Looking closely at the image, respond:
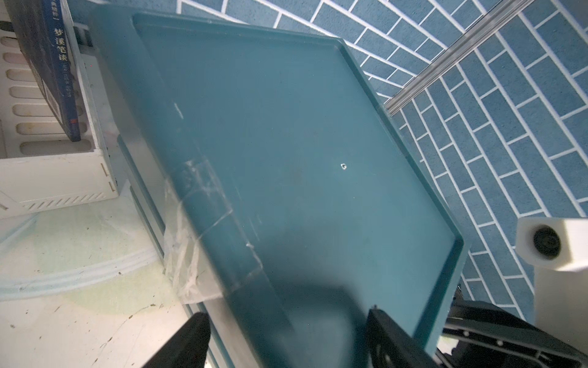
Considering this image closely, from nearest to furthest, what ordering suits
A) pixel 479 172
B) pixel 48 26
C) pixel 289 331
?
1. pixel 289 331
2. pixel 48 26
3. pixel 479 172

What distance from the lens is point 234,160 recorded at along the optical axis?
0.092 m

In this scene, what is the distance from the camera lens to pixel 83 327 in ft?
0.669

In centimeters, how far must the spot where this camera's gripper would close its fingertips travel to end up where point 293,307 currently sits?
1.8

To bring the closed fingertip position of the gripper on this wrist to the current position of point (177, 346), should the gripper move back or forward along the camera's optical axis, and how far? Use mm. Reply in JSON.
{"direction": "back", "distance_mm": 25}

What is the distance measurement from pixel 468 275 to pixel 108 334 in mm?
817

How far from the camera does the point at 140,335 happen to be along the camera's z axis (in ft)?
0.726

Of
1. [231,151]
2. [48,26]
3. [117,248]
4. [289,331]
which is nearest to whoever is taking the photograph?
[289,331]

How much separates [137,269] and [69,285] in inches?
2.26

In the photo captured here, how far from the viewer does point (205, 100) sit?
0.097 m

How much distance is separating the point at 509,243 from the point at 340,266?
697 millimetres

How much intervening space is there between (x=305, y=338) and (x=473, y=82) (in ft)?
2.443

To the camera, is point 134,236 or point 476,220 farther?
point 476,220

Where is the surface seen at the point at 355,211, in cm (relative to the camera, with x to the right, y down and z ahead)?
(3.9, 1.0, 12.2)

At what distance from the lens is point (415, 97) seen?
2.138 ft

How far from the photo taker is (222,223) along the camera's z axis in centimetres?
7.2

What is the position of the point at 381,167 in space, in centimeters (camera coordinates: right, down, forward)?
(7.0, -1.8, 15.6)

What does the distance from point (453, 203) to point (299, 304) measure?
0.722 metres

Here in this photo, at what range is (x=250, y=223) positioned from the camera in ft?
0.276

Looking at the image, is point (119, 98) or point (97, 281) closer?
point (119, 98)

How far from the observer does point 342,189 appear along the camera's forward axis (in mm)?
123

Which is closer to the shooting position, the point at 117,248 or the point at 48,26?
the point at 48,26

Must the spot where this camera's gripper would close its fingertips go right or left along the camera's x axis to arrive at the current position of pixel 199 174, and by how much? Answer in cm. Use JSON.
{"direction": "left", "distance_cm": 3.3}

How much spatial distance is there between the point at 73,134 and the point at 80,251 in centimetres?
12.6

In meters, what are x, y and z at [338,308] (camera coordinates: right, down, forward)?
(0.022, 0.047, 0.091)

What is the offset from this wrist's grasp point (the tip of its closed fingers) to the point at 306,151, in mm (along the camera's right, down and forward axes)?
(10, -73, 25)

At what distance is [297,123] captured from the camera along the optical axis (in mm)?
125
